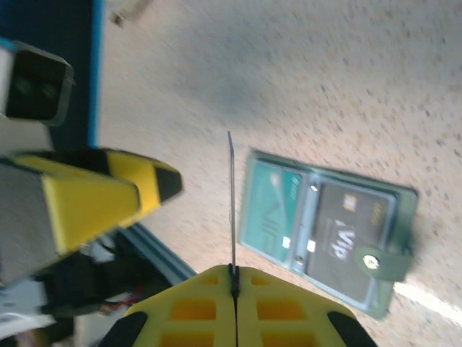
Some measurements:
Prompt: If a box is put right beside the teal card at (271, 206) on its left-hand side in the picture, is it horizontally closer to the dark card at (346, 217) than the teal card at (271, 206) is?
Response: no

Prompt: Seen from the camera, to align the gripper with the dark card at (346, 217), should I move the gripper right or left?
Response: right

